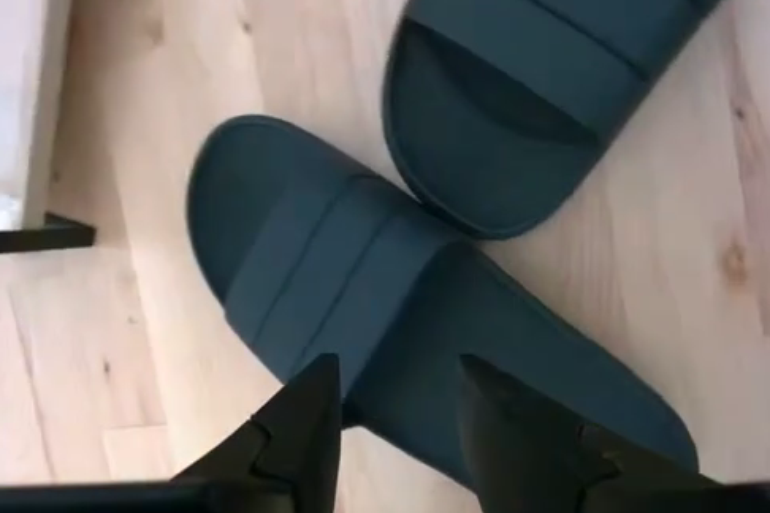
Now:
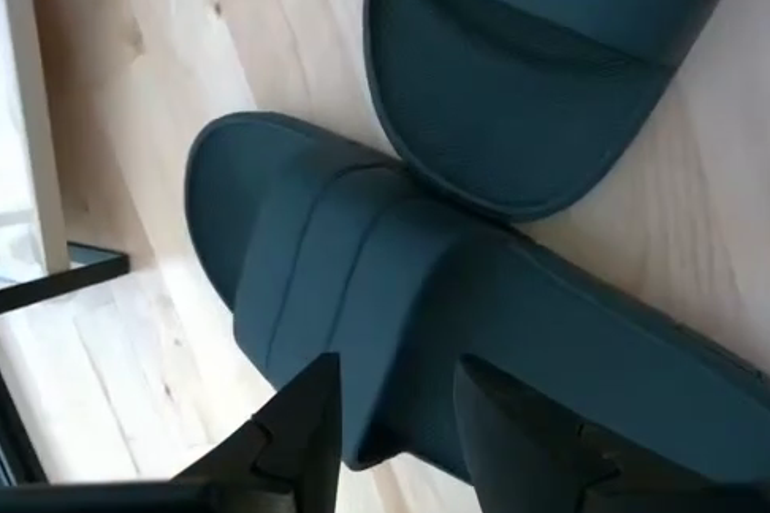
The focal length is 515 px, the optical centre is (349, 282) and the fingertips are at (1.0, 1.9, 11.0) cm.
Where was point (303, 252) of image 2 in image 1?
[312, 248]
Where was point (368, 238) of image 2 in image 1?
[375, 239]
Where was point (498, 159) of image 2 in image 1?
[478, 189]
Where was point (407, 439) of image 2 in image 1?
[367, 417]
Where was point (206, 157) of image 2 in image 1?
[221, 149]
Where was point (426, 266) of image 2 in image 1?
[419, 269]
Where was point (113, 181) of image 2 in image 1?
[96, 153]
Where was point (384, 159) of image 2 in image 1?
[378, 175]
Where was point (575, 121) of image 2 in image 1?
[537, 171]
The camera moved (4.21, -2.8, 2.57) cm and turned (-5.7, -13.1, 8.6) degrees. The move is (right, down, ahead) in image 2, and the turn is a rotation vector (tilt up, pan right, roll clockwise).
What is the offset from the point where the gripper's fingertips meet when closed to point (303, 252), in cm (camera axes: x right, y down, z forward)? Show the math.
Same point in image 1: (312, 248)
Lens distortion: small
Without the rotation = (312, 248) rotated by (5.7, 13.1, -8.6) degrees = (422, 193)
Shift in x = 422 - 303 = 119 px
Pixels from centre = 422 - 349 = 73 px
Depth = (focal length * move right - pixels from centre * move ahead) / shift = (515 * 4.21 - 73 * 2.57) / 119 = (2168.15 - 187.61) / 119 = 1980.54 / 119 = 16.6 cm
Right of the camera = (x - centre x) * depth / focal length = (303 - 349) * 16.6 / 515 = -1.5 cm
Down from the camera = (y - centre y) * depth / focal length = (252 - 282) * 16.6 / 515 = -1.0 cm
Offset = (right, down, depth) - fingertips = (-1.5, -1.0, 16.6) - (1.0, 1.9, 11.0) = (-2.5, -2.9, 5.6) cm
Between the fingers? no
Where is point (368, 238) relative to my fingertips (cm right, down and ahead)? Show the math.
Same point in image 1: (375, 239)
Lens distortion: small
Without the rotation = (375, 239) rotated by (5.7, 13.1, -8.6) degrees = (486, 171)
Shift in x = 486 - 368 = 118 px
Pixels from centre = 486 - 349 = 137 px
Depth = (focal length * move right - pixels from centre * move ahead) / shift = (515 * 4.21 - 137 * 2.57) / 118 = (2168.15 - 352.09) / 118 = 1816.06 / 118 = 15.4 cm
Right of the camera = (x - centre x) * depth / focal length = (368 - 349) * 15.4 / 515 = 0.6 cm
Down from the camera = (y - centre y) * depth / focal length = (238 - 282) * 15.4 / 515 = -1.3 cm
Offset = (right, down, depth) - fingertips = (0.6, -1.3, 15.4) - (1.0, 1.9, 11.0) = (-0.4, -3.2, 4.4) cm
Between the fingers? no
